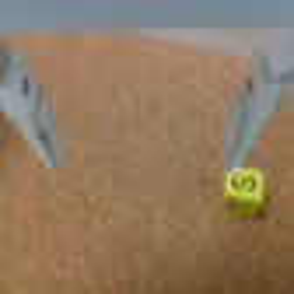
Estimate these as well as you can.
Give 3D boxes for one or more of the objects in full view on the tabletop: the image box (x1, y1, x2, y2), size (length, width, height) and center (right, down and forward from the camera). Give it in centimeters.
1. yellow letter cube: [220, 168, 266, 217]; [4.9, 4.8, 3.4]; [9.6, 3.9, 36.0] cm

